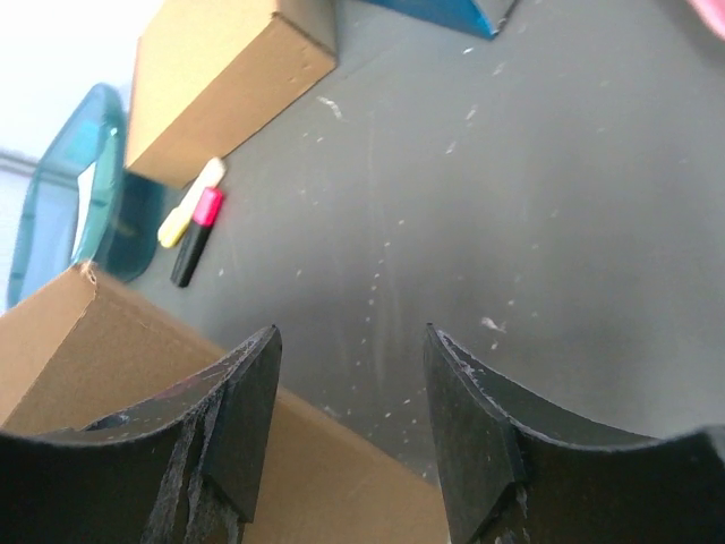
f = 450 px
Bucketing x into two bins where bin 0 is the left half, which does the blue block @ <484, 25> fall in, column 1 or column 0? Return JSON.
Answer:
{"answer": "column 1"}
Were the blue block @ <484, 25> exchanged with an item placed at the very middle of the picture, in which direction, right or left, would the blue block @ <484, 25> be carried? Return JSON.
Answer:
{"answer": "left"}
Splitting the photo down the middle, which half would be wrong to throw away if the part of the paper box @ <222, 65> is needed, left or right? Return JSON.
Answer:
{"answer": "left"}
